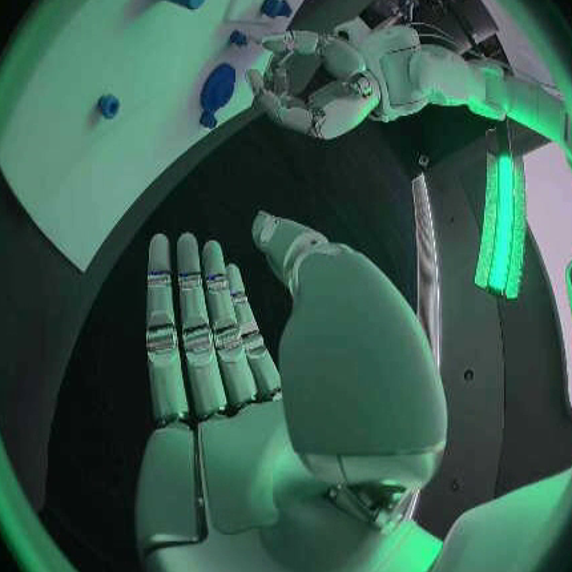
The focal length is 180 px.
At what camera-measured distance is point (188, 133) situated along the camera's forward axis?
20.2cm

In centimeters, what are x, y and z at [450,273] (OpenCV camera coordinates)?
(170.5, -12.5, 139.3)

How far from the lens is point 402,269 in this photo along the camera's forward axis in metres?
1.507

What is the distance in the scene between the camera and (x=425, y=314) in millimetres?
1525

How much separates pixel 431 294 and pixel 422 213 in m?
1.057

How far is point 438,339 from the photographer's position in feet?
4.207

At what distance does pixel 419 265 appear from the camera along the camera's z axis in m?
1.810

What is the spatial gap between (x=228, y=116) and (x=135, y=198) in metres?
0.204

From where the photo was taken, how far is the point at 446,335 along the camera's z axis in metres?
1.224

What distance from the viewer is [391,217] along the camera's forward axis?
1455 mm

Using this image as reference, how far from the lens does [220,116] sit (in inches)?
9.66

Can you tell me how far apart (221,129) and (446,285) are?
2100 mm

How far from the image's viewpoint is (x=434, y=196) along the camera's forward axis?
6.100ft

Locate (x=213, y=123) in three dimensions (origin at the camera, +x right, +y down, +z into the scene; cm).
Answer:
(-10.8, -19.5, 21.4)

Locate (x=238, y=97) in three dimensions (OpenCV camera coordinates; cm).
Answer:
(-8.5, -27.2, 25.1)

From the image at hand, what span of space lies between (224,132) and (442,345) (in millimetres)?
1931
